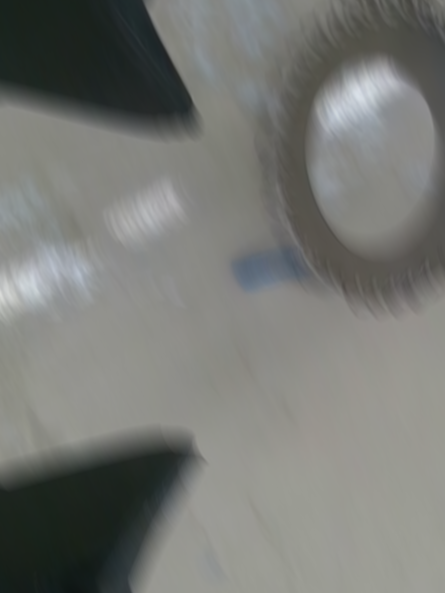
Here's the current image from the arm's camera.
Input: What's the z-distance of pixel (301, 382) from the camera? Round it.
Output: About 39 cm.
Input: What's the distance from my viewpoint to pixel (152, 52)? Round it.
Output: Pixel (152, 52) sits about 11 cm away.
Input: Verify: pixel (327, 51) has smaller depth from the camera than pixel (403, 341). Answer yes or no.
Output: Yes.
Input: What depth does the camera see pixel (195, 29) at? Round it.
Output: Pixel (195, 29) sits about 32 cm away.
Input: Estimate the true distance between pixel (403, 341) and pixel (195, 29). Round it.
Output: About 26 cm apart.
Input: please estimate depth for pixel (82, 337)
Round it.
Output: Roughly 35 cm from the viewpoint.
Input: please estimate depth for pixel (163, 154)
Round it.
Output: Looks like 34 cm.
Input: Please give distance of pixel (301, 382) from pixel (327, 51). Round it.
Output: About 23 cm, straight-line.
